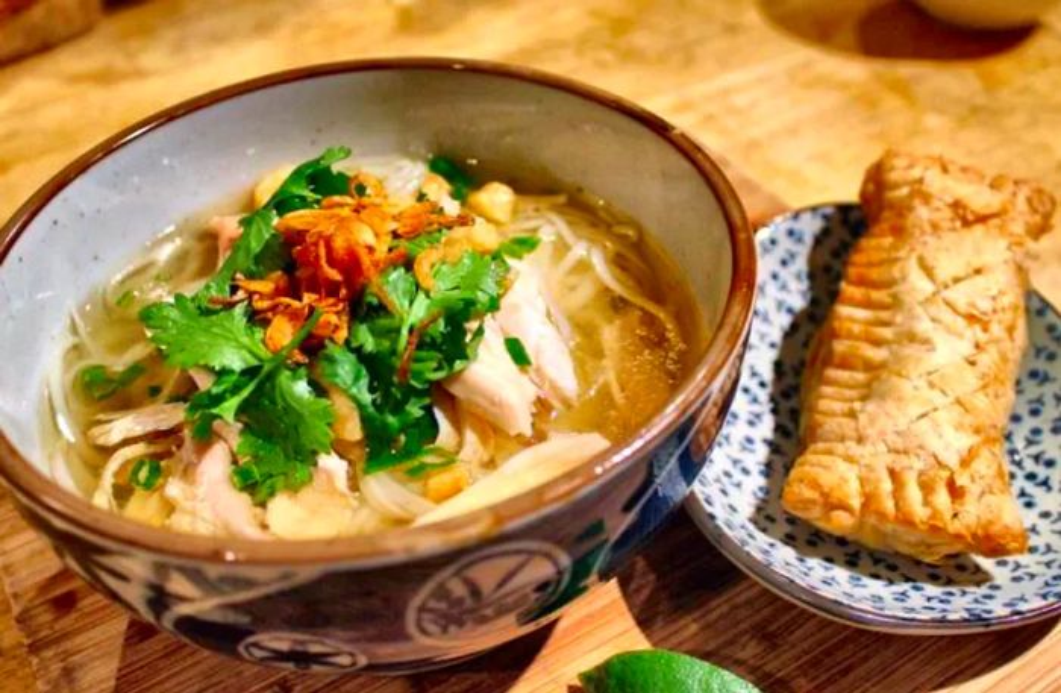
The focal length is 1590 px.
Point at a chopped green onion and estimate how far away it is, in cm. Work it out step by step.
Position in the image: (106, 379)
Endpoints: (81, 385), (146, 370)
Span in the image = √((146 - 81)² + (385 - 370)²) = 67 px
Actual span ≈ 1.6 cm
Depth = focal length · actual span / span in the image = 1590 · 1.6 / 67 = 38.0 cm
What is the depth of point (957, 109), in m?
0.55
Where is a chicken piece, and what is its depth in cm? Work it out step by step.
Position in the image: (522, 473)
Endpoints: (414, 523), (602, 435)
Span in the image = √((602 - 414)² + (523 - 435)²) = 208 px
Actual span ≈ 4.3 cm
Depth = focal length · actual span / span in the image = 1590 · 4.3 / 208 = 32.9 cm
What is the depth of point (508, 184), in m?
0.42
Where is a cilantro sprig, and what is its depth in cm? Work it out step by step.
Position in the image: (411, 352)
Endpoints: (366, 472), (469, 252)
Span in the image = √((469 - 366)² + (472 - 252)²) = 243 px
Actual span ≈ 5.2 cm
Depth = focal length · actual span / span in the image = 1590 · 5.2 / 243 = 34.0 cm
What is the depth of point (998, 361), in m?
0.41
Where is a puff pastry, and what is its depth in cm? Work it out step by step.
Position in the image: (922, 367)
Endpoints: (891, 549), (952, 164)
Span in the image = √((952 - 891)² + (549 - 164)²) = 390 px
Actual span ≈ 10.1 cm
Depth = focal length · actual span / span in the image = 1590 · 10.1 / 390 = 41.2 cm
